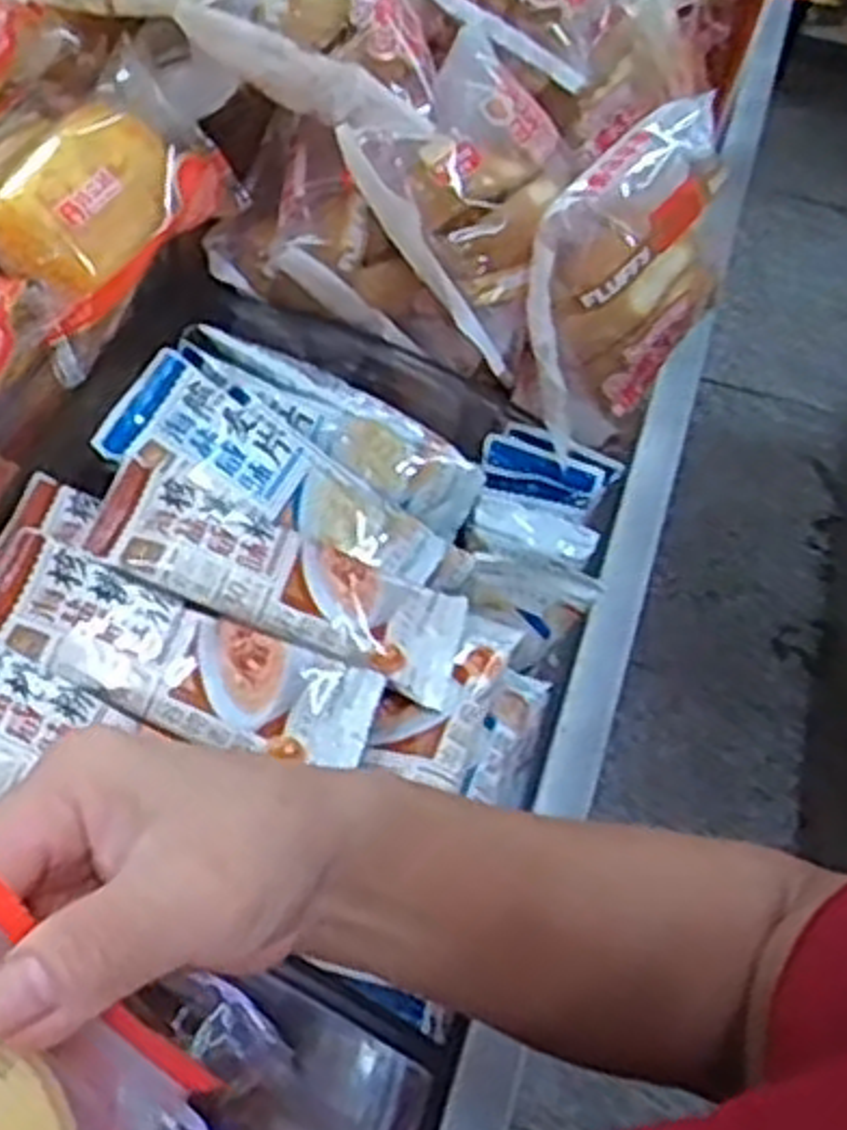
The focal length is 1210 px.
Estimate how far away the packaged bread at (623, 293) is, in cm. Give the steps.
Endpoints: (636, 123), (620, 439)
Real size ~ 15.3 cm
Size in pixels = sqrt((636 - 620)**2 + (439 - 123)**2) = 316 px
Depth = focal length * real size / size in pixels = 1210 * 15.3 / 316 = 58.6 cm
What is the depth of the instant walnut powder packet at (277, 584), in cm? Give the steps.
Endpoints: (102, 504), (454, 657)
Real size ~ 16.7 cm
Size in pixels = sqrt((454 - 102)**2 + (657 - 504)**2) = 384 px
Depth = focal length * real size / size in pixels = 1210 * 16.7 / 384 = 52.6 cm
